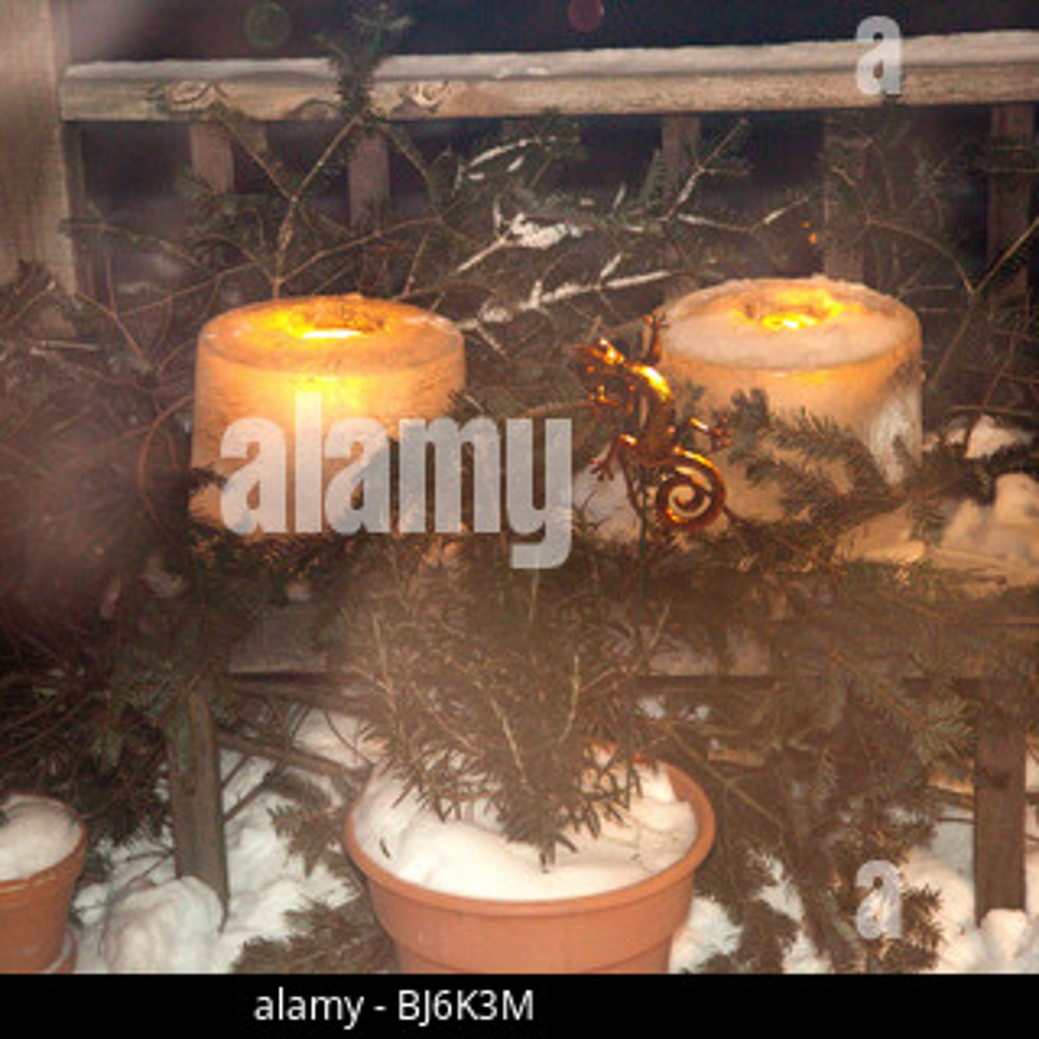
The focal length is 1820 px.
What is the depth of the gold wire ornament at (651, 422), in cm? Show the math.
Opposite edges: (596, 338), (703, 528)
True size ≈ 29.4 cm
Size in pixels = sqrt((703 - 596)^2 + (528 - 338)^2) = 218 px
Distance from the camera = focal length * true size / size in pixels = 1820 * 29.4 / 218 = 245.4 cm
